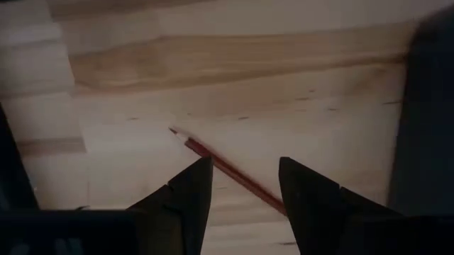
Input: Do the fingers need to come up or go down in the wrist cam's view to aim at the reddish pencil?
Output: I'd say down.
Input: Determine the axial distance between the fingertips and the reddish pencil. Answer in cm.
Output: About 5.4 cm.
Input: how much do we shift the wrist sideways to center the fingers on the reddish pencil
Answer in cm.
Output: It's 0.9 cm left.
